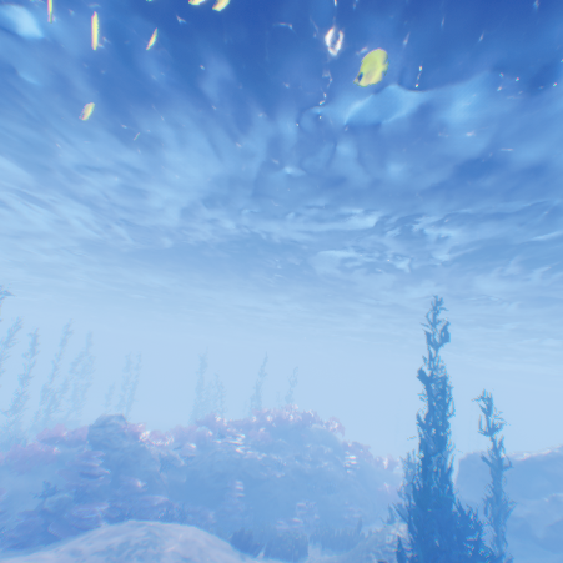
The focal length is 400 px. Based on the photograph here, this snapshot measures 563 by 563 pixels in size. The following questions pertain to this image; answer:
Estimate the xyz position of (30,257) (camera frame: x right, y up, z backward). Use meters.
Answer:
(-19.11, 1.98, -32.71)

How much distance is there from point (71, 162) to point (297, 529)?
1703cm

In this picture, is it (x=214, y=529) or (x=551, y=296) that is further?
(x=551, y=296)

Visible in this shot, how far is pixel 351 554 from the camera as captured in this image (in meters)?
11.9

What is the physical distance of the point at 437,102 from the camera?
9426mm

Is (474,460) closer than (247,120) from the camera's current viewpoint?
No

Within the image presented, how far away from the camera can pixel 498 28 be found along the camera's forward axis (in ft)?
23.7

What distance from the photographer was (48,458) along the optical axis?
54.5 feet

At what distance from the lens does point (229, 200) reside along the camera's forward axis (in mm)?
16917

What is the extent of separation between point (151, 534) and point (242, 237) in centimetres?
1330

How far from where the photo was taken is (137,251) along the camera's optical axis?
87.1ft

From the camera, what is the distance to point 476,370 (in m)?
67.5

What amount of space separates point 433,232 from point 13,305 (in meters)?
68.5

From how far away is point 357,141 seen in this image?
11513mm

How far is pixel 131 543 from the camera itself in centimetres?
1111

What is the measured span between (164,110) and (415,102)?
7104mm

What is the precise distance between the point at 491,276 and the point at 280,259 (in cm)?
1189

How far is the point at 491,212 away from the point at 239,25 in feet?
36.1

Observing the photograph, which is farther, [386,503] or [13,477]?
[386,503]

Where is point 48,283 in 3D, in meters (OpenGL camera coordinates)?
(-23.38, -0.05, -43.07)

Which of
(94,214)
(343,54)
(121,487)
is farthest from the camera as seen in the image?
(94,214)

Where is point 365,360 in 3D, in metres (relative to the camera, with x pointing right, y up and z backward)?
(16.37, -14.86, -76.45)

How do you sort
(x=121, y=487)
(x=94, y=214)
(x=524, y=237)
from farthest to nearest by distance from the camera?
(x=94, y=214)
(x=524, y=237)
(x=121, y=487)
